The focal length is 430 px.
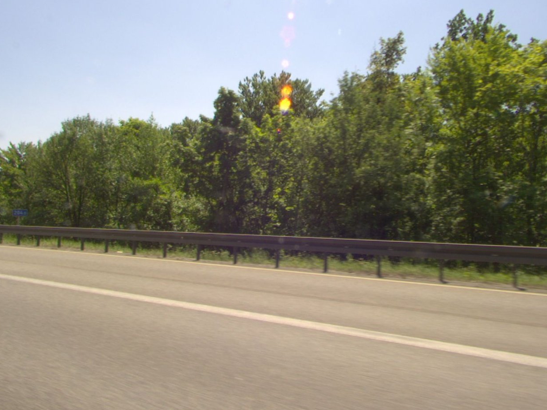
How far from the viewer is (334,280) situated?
890 cm

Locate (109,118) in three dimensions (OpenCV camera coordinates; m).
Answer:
(-8.97, -4.52, 23.52)

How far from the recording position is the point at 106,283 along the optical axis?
8.37 m

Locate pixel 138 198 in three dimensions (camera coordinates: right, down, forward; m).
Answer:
(-7.27, -0.34, 23.30)

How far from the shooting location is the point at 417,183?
17372 millimetres

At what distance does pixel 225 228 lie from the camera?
21.7 metres

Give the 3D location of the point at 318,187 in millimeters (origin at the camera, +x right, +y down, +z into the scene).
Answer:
(2058, -751, 19825)

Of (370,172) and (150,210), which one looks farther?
(150,210)

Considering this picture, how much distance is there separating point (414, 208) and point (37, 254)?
13678 mm

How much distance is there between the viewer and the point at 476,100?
17.7 m

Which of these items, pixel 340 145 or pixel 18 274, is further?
pixel 340 145

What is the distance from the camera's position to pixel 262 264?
12248 mm

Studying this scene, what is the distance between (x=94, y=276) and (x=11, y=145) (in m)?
30.7

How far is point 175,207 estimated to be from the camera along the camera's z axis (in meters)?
24.6

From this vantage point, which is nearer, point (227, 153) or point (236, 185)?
point (227, 153)

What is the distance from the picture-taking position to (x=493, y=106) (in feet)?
57.6

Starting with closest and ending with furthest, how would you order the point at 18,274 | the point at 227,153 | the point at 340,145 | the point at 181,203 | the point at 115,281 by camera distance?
the point at 115,281 < the point at 18,274 < the point at 340,145 < the point at 227,153 < the point at 181,203

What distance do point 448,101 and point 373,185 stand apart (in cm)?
523

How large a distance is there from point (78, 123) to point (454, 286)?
22.7m

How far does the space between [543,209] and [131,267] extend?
14455 mm

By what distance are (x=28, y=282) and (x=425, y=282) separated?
7.97 meters

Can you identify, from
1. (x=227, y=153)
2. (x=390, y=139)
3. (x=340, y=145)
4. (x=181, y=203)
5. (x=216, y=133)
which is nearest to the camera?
(x=390, y=139)

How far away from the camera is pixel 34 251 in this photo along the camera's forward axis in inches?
564
